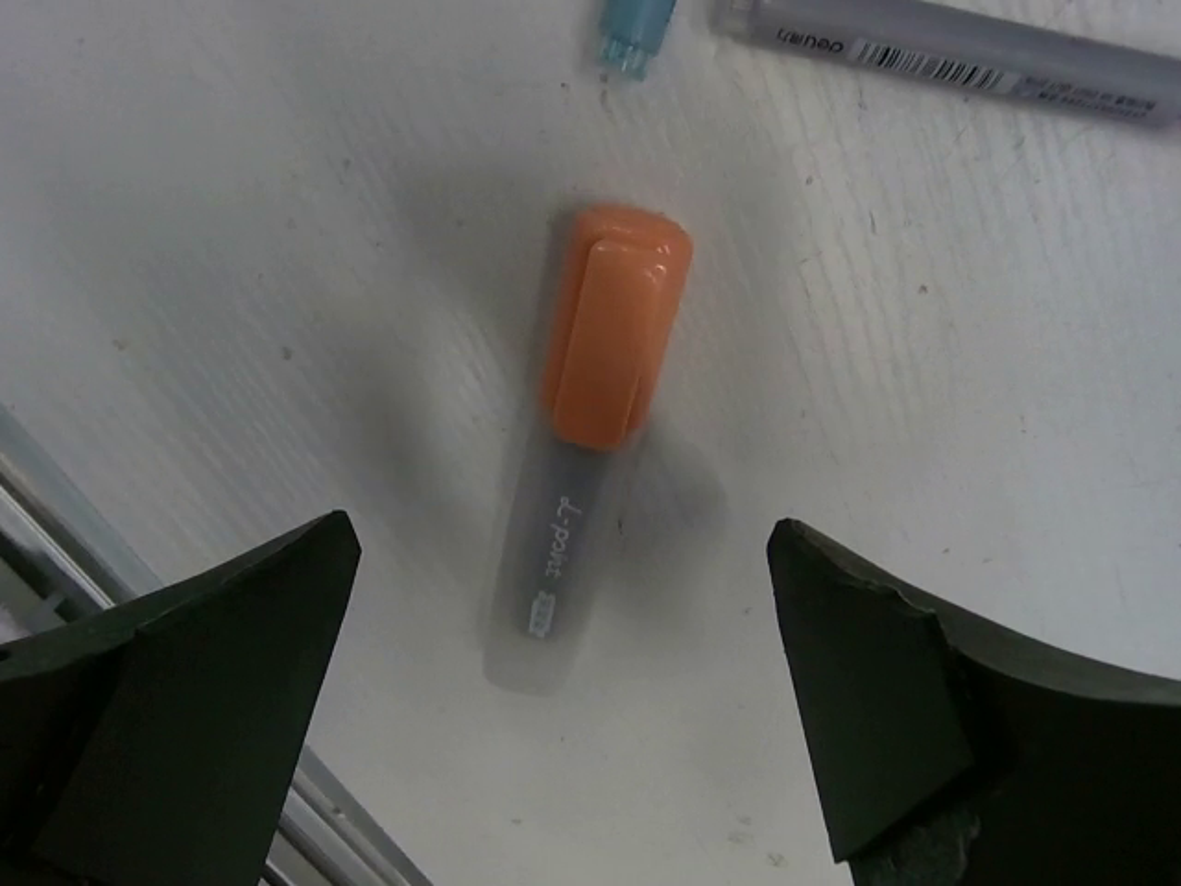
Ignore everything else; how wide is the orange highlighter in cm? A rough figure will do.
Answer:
2
